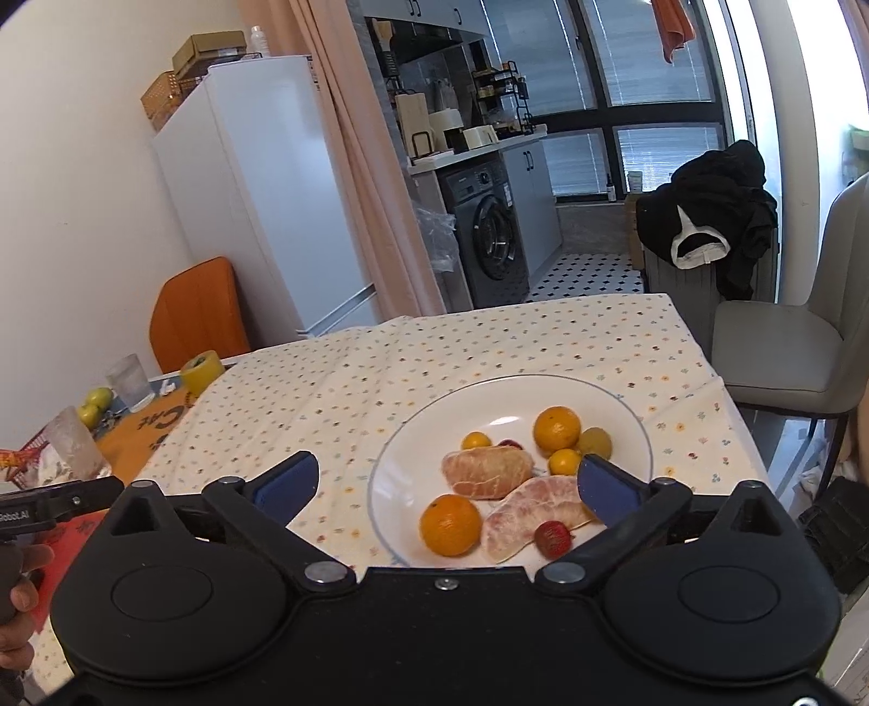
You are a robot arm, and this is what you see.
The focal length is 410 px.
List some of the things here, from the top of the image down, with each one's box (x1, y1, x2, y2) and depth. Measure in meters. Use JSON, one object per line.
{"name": "white refrigerator", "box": [154, 56, 381, 346], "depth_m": 0.914}
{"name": "black washing machine", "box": [438, 153, 530, 308], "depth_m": 1.798}
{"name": "orange chair", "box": [149, 257, 251, 373], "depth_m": 1.171}
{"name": "yellow tape roll", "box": [180, 350, 225, 397], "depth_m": 0.604}
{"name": "clear plastic cup", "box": [106, 354, 156, 413], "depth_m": 0.627}
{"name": "white plate", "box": [369, 375, 652, 575], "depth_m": 0.318}
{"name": "orange fruit", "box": [533, 406, 581, 453], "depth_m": 0.301}
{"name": "small yellow fruit", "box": [578, 427, 613, 461], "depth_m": 0.283}
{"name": "small yellow fruit", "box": [461, 431, 492, 450], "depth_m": 0.325}
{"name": "peeled pomelo segment", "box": [442, 446, 533, 500], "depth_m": 0.288}
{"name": "small yellow fruit", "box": [548, 449, 582, 476], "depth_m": 0.282}
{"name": "peeled pomelo segment", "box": [481, 476, 594, 563], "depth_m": 0.252}
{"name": "orange fruit", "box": [419, 494, 482, 557], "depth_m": 0.249}
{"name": "red fruit", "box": [534, 520, 572, 560], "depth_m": 0.226}

